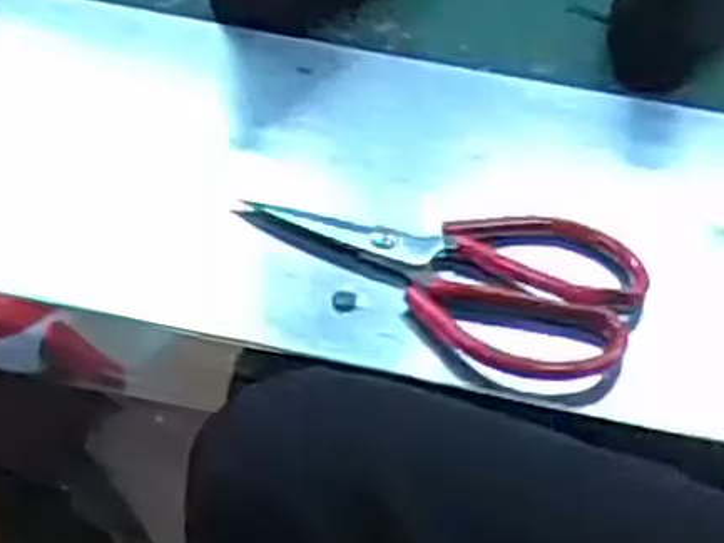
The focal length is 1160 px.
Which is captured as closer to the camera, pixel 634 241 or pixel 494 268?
pixel 494 268

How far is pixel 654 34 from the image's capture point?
0.800 metres

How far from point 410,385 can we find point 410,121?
210 millimetres

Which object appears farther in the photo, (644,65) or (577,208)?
(644,65)

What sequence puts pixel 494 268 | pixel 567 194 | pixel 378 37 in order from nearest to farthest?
pixel 494 268 < pixel 567 194 < pixel 378 37

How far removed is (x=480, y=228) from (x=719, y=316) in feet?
0.695

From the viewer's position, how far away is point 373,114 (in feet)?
2.140

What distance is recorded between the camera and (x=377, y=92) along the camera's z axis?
2.139ft

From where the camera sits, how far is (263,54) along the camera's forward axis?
663 mm

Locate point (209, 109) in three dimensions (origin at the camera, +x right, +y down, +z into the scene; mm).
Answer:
(-86, -92, 667)

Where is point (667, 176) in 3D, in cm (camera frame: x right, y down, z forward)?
(17.3, -5.4, 64.3)

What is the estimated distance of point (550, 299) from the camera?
529 millimetres

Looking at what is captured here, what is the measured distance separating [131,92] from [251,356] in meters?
0.228

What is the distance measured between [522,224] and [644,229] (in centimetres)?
13.7

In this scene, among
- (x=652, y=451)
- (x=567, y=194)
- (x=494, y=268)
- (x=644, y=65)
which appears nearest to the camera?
(x=652, y=451)

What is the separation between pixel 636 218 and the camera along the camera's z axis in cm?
66.2

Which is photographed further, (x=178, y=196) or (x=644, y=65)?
(x=644, y=65)

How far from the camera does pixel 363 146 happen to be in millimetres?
661

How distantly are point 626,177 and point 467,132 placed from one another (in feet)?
0.309

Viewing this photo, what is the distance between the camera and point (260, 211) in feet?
1.869

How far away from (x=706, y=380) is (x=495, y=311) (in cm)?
23.0

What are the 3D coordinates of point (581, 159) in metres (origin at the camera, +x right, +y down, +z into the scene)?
(0.124, -0.064, 0.649)

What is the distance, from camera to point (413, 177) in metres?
0.666
